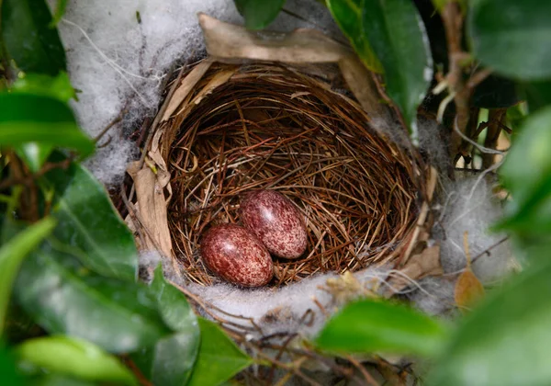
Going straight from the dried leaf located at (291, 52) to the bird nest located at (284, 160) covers 6.6 centimeters.
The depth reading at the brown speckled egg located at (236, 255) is 21.5 centimeters.
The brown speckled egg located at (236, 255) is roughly 1.6 centimeters across.
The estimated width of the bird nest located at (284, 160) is 8.2 centimeters.
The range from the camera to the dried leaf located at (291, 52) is 17.4 centimeters.
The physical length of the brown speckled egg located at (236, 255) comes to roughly 2.4 centimeters.
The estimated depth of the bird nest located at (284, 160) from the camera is 23.6 centimeters.
